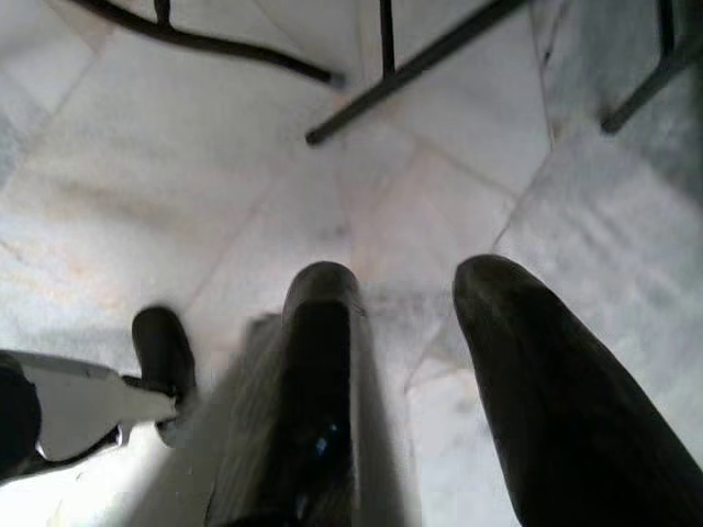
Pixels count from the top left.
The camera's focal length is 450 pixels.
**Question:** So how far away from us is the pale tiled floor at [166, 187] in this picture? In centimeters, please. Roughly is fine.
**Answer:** 62 centimeters

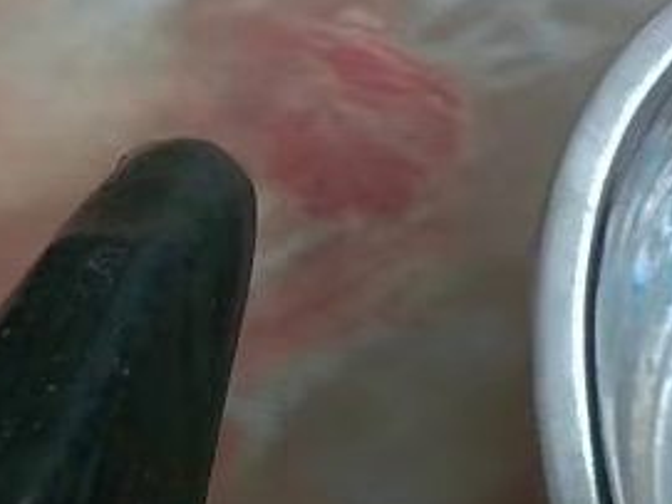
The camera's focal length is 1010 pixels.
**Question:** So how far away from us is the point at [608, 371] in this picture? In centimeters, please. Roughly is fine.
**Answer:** 10 centimeters

